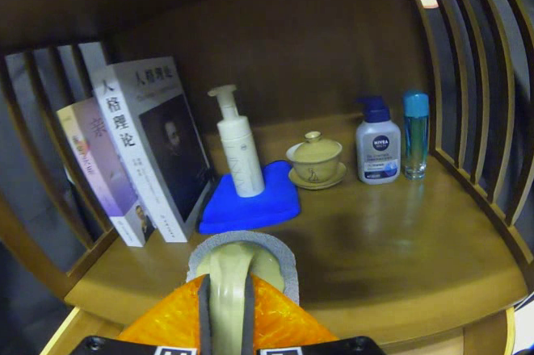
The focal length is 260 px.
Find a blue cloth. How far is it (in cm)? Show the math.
Pixel: (236, 213)
Endpoints: (203, 213), (295, 187)
Apparent size = sqrt((295 - 203)**2 + (213 - 187)**2) = 96 px
True size ~ 13.3 cm
Distance from the camera = focal length * true size / apparent size = 260 * 13.3 / 96 = 36.0 cm
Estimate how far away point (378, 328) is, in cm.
16.0
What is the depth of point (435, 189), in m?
0.298
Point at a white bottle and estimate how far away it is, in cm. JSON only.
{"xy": [379, 140], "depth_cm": 32.0}
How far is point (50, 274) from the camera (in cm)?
25.8
